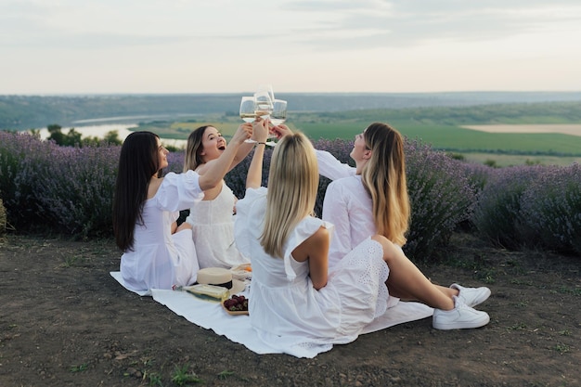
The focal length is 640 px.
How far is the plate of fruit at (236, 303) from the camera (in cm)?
415.2
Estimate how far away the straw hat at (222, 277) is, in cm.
471.1
